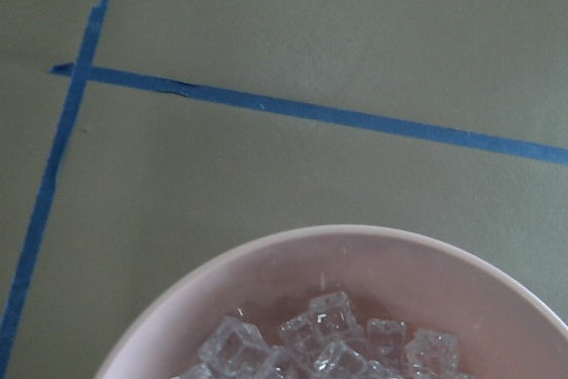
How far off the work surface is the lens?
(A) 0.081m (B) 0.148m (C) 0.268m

(C) 0.268m

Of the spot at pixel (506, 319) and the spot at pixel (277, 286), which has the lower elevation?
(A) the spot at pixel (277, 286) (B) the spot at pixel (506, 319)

(A) the spot at pixel (277, 286)

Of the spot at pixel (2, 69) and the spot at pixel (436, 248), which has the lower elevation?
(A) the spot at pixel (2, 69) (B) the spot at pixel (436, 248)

(A) the spot at pixel (2, 69)

